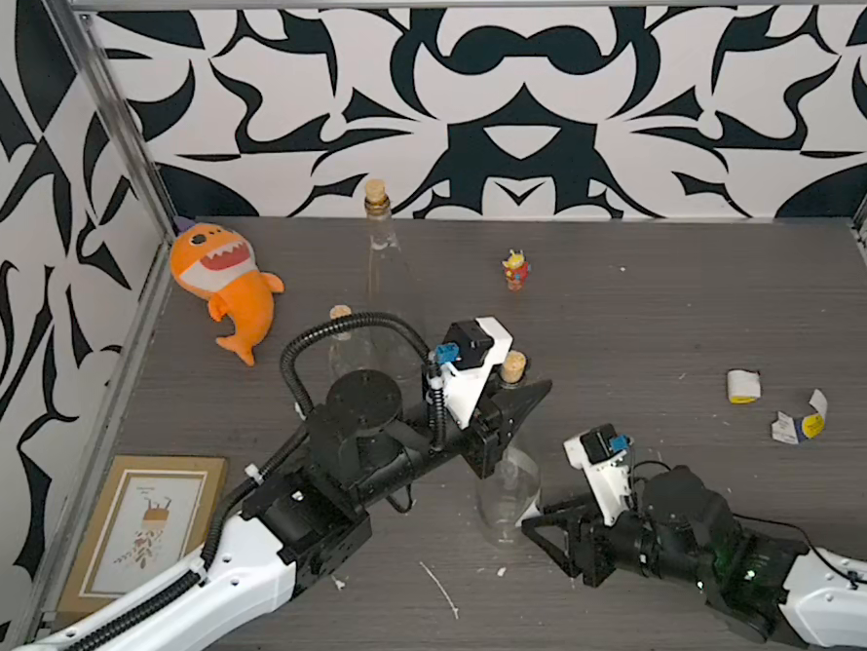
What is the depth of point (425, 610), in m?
0.852
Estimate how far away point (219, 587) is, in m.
0.500
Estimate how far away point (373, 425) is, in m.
0.537
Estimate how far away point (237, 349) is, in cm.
102.7
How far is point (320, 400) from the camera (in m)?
0.548
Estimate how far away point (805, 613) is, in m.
0.589
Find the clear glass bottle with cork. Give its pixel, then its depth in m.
(381, 290), 0.906 m
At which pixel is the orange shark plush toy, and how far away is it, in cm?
(240, 294), 106.3 cm
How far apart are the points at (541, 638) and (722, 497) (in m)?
0.328
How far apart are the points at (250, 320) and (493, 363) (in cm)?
56.8
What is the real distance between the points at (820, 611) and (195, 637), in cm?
46.1
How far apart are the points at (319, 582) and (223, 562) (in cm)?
8.0
